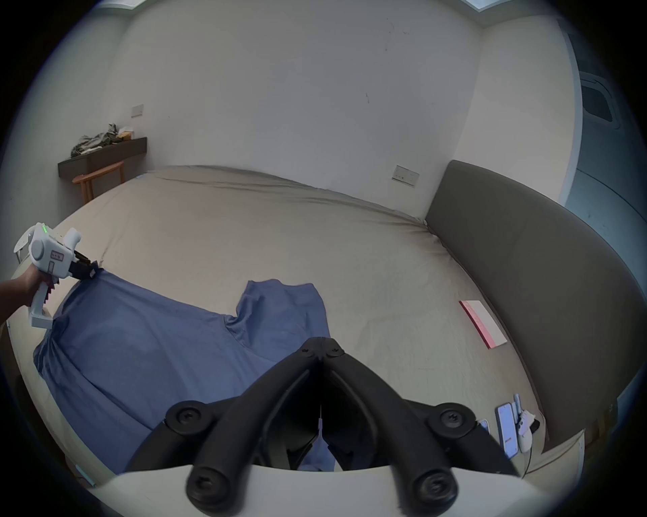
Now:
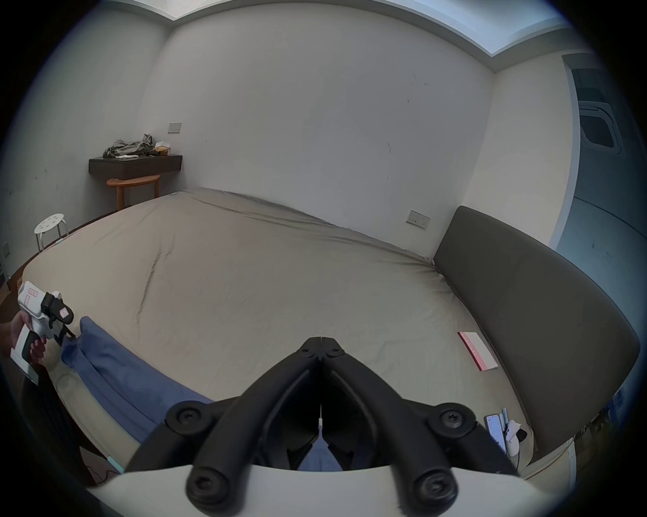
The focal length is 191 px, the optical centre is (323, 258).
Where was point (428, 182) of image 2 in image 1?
[415, 134]
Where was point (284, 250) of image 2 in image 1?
[247, 216]
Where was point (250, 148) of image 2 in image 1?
[214, 116]
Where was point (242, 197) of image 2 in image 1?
[209, 169]
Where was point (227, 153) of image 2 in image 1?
[191, 125]
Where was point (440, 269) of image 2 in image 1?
[433, 230]
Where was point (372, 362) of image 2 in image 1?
[351, 349]
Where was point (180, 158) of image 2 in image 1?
[145, 140]
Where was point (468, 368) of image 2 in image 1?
[475, 346]
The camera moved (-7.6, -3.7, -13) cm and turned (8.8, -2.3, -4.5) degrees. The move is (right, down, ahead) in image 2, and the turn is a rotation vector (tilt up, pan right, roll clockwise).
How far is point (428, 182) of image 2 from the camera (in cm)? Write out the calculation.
Same point in image 1: (415, 134)
Lens distortion: too large to triangulate
Depth ≈ 116.5 cm
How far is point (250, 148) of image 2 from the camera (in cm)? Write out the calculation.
Same point in image 1: (214, 116)
Lens distortion: too large to triangulate
Depth ≈ 118.1 cm
